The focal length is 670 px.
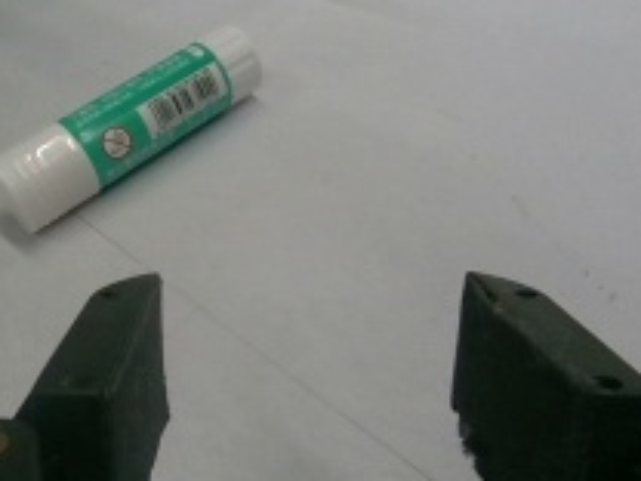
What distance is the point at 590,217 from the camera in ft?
0.648

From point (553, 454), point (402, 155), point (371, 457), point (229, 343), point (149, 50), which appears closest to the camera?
point (553, 454)

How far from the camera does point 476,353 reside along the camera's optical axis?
0.096 meters

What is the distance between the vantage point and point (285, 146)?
226 mm

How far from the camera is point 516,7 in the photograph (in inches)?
10.81

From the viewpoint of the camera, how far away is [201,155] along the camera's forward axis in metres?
0.225

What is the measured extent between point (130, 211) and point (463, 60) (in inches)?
5.17

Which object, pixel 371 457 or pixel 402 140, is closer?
pixel 371 457

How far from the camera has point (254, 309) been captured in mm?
181

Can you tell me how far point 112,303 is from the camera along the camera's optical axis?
3.75 inches

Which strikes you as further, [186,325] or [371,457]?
[186,325]

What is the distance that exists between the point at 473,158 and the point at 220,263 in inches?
3.38

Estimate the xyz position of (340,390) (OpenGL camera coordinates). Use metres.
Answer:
(0.005, -0.037, -0.163)

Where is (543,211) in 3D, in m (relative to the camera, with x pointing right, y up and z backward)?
(0.063, 0.008, -0.200)

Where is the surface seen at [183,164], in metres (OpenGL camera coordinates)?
(-0.046, 0.025, -0.223)

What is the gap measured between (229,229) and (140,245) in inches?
1.08

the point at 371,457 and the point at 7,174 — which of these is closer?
the point at 371,457

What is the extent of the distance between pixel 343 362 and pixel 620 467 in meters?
0.099

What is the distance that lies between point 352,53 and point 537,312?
18.9cm

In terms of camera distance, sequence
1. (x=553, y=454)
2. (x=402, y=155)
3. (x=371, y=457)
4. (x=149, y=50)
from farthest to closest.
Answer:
(x=149, y=50), (x=402, y=155), (x=371, y=457), (x=553, y=454)

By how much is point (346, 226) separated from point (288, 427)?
6.6 cm

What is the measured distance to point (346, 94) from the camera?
24.3 cm

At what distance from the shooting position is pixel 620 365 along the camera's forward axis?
77mm
